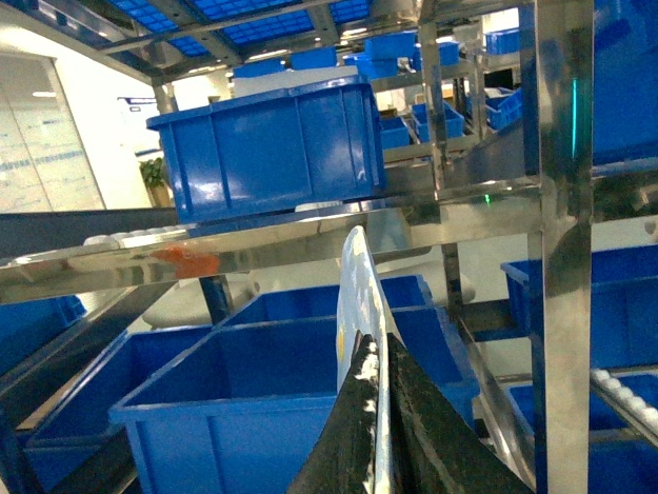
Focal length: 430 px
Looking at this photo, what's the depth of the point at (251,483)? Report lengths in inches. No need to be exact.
21 inches

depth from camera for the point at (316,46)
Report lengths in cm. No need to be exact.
96 centimeters

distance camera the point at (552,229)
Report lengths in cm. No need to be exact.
32 centimeters

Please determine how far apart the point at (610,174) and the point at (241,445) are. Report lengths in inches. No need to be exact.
19 inches

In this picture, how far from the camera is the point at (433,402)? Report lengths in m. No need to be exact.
0.07 meters

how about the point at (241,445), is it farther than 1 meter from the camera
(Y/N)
N

